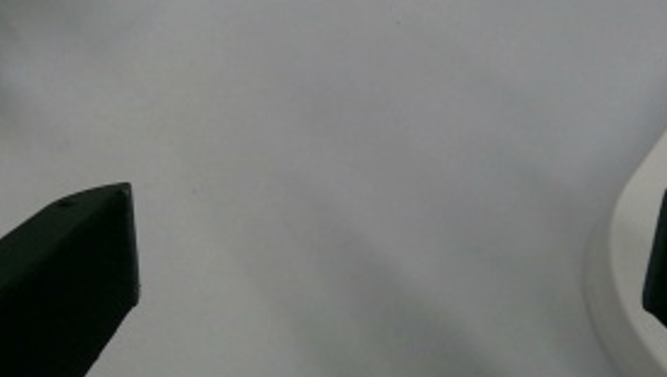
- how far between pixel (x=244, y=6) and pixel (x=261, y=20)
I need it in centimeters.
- 1.6 cm
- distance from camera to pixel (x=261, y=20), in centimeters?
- 27.2 cm
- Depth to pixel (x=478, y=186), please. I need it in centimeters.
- 21.1 cm
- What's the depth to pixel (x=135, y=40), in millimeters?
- 282 mm
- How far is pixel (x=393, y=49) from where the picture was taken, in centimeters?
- 24.9 cm
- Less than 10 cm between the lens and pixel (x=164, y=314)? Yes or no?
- No
